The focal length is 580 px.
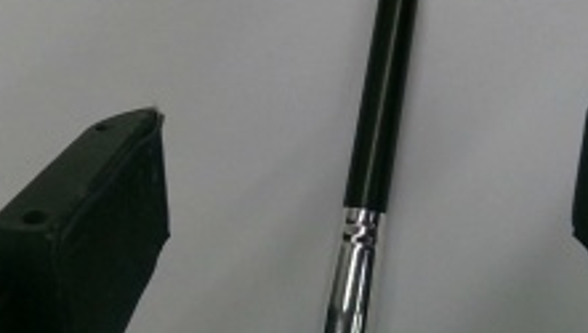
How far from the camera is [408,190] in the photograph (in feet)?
0.534

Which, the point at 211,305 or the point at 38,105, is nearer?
the point at 211,305

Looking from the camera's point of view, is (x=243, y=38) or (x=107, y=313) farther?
(x=243, y=38)

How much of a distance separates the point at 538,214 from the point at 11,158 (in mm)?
161

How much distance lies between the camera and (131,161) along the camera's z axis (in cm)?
8.6

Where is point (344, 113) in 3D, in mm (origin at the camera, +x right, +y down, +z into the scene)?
(15, -16, 170)

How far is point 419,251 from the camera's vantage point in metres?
0.159

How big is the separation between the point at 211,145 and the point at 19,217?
109 mm

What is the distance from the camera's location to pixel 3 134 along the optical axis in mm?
191

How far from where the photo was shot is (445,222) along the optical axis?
0.522ft

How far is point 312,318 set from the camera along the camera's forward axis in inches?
6.36

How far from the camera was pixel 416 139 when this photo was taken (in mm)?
165

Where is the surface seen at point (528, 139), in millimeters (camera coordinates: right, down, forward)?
(65, -8, 159)

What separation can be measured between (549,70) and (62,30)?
15.7cm

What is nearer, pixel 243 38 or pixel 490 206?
pixel 490 206

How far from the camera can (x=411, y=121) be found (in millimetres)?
166

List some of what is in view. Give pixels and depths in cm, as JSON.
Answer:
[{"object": "black makeup brush", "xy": [381, 139], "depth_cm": 15.7}]

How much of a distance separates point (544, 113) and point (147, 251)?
0.117 m
